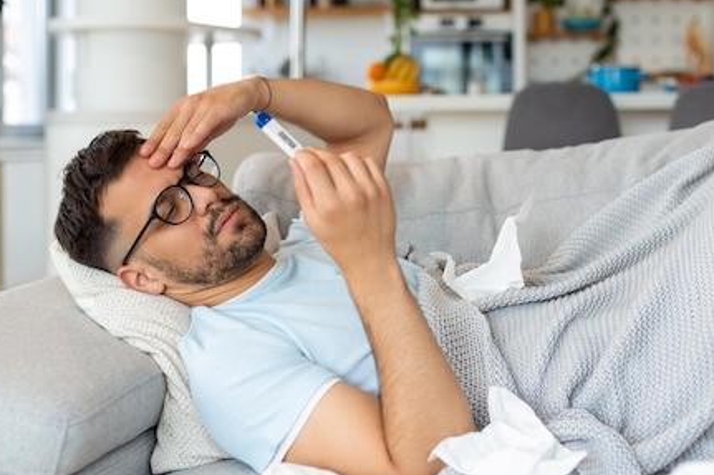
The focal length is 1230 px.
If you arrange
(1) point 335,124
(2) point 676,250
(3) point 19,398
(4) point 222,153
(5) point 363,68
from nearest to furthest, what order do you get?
(3) point 19,398 → (2) point 676,250 → (1) point 335,124 → (4) point 222,153 → (5) point 363,68

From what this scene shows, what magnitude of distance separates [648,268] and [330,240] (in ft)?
1.85

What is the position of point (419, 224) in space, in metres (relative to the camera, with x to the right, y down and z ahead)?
(0.11, -0.02, 2.24)

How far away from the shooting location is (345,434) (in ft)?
4.97

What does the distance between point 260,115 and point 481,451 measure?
0.58m

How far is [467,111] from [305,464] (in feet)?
14.8

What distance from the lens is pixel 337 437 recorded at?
1.52m

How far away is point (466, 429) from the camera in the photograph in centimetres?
152

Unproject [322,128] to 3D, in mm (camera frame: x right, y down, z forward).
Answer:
(-62, -195, 2202)

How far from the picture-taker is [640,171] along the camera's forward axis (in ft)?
7.28

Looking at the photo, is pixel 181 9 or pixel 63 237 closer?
pixel 63 237

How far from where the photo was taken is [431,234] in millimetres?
2234

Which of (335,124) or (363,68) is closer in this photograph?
(335,124)

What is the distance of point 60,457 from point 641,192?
1032mm

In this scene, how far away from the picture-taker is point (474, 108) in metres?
5.73

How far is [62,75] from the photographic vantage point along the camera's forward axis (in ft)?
24.1

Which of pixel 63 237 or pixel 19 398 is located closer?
pixel 19 398

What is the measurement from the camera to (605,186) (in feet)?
7.32

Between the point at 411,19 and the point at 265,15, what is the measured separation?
1080 mm

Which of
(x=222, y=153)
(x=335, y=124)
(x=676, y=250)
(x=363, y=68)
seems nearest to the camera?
(x=676, y=250)

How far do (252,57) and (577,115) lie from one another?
4.81 metres

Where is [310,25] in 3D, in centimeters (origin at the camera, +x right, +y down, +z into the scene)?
(-33, -151, 880)

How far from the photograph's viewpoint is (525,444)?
1.44 m
